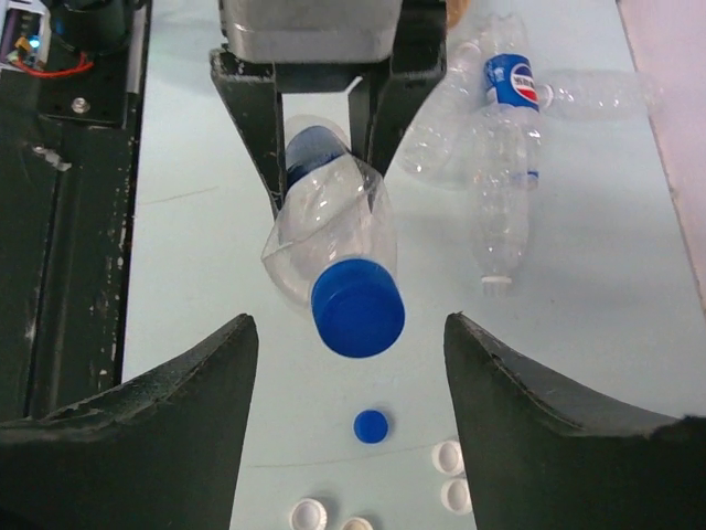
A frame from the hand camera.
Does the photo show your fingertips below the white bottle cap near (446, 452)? No.
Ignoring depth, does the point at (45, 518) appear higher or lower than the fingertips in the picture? In the picture, the point at (45, 518) appears lower than the fingertips.
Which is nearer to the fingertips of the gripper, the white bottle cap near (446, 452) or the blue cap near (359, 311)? That would be the blue cap.
